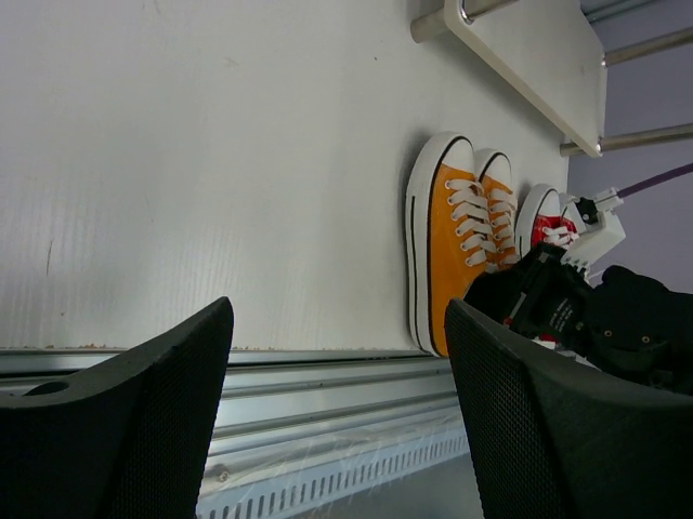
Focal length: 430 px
What's the distance from my viewpoint to the surface at (x=113, y=116)?
a. 5.6 cm b. 9.4 cm c. 15.7 cm d. 26.4 cm
d. 26.4 cm
Estimate the distance from the camera to the surface at (x=159, y=279).
a. 229.7 cm b. 28.7 cm c. 114.8 cm d. 57.4 cm
b. 28.7 cm
need distance the surface at (x=504, y=119) to the surface at (x=530, y=198)
a. 3.2 cm b. 6.4 cm c. 12.7 cm
c. 12.7 cm
need distance the surface at (x=159, y=279) to the surface at (x=576, y=92)
a. 67.4 cm b. 95.7 cm
a. 67.4 cm
From where this photo was taken, how far away is the surface at (x=620, y=356)?
a. 31.3 cm b. 22.0 cm
a. 31.3 cm
The surface at (x=258, y=278) vs the surface at (x=530, y=198): is the first one farther from the camera?
a. No b. Yes
a. No
